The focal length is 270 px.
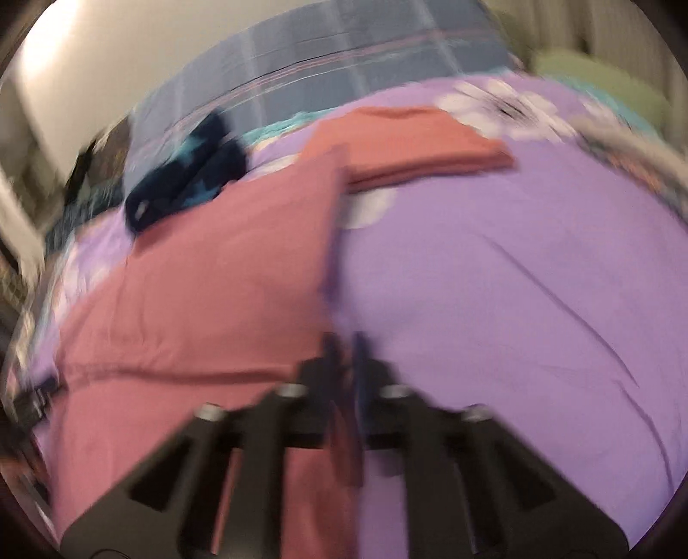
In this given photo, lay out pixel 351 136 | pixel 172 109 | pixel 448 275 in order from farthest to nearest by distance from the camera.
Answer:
1. pixel 172 109
2. pixel 351 136
3. pixel 448 275

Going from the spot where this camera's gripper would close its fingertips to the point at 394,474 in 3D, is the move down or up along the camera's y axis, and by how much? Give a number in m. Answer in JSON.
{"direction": "down", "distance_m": 0.033}

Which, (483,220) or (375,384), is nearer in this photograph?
(375,384)

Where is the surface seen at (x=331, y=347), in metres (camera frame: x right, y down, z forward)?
(-0.005, 0.029, 0.103)

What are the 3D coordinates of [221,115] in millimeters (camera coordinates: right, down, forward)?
(-171, -222, 293)

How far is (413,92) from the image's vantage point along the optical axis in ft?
1.298

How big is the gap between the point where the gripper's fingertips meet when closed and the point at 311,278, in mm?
38

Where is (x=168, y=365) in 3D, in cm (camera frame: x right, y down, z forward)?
(-11.0, 5.8, 13.3)

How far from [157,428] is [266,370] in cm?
9.0

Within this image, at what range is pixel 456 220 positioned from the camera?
5.25 inches

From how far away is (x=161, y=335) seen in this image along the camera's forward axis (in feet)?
0.496

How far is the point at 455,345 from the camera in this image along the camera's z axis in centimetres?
9.3

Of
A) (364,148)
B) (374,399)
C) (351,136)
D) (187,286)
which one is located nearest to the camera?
(374,399)

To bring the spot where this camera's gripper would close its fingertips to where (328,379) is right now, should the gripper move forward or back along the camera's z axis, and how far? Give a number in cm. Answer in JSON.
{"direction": "back", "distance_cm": 4.1}

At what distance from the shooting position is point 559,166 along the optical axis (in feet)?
0.497

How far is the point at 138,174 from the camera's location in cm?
67.8

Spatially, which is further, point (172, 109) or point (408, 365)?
point (172, 109)

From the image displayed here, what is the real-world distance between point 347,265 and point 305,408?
76mm

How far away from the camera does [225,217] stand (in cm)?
21.0

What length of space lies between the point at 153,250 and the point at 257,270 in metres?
0.175

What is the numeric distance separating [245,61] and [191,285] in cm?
86.5

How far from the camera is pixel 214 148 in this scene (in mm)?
300

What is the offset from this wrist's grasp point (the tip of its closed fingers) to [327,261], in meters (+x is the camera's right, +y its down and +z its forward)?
(-0.009, -0.043, 0.004)

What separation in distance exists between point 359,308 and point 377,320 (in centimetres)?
1.1

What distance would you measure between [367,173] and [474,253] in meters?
0.096

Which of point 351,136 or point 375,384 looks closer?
point 375,384

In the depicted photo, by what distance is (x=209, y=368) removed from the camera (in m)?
0.122
